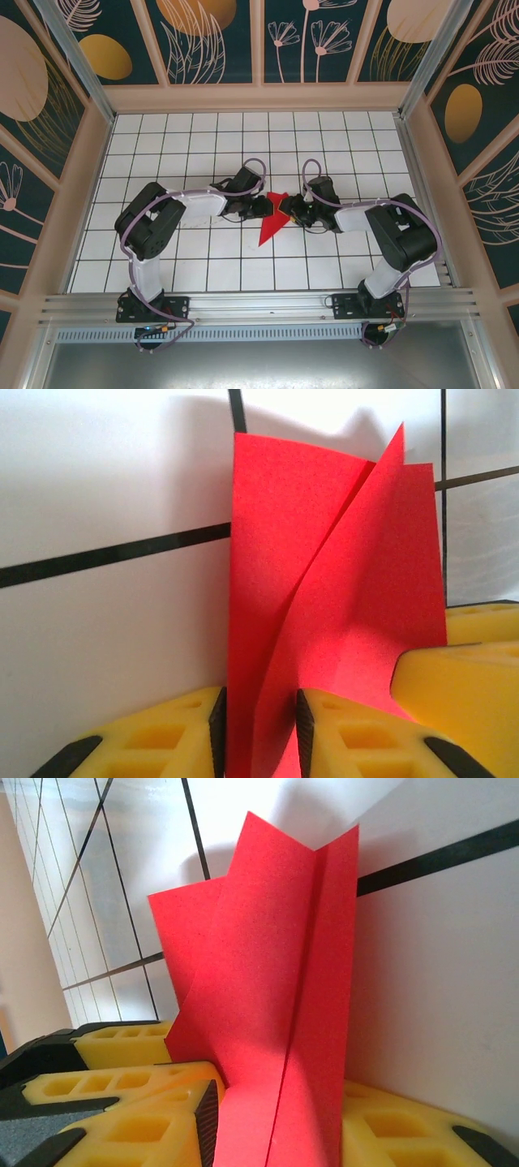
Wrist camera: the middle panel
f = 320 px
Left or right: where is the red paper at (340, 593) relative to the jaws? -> right
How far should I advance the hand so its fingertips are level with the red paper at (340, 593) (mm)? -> approx. 25 millimeters
